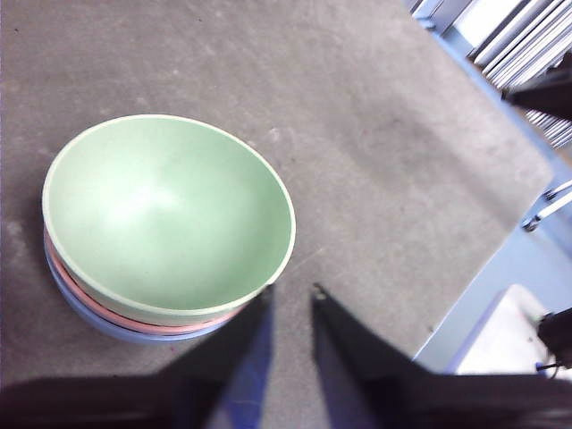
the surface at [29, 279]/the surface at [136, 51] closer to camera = The surface at [29, 279]
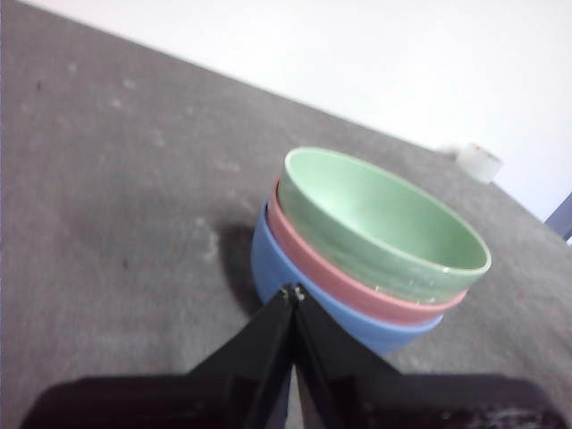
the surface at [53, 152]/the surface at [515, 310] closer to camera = The surface at [53, 152]
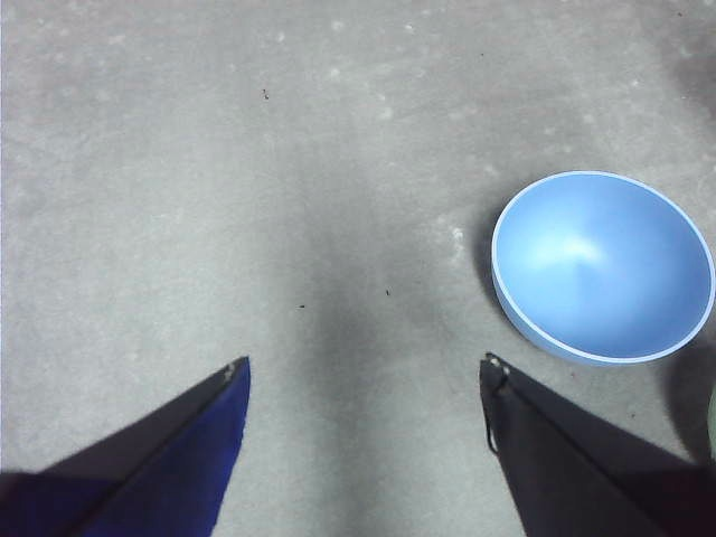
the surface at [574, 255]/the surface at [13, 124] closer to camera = The surface at [574, 255]
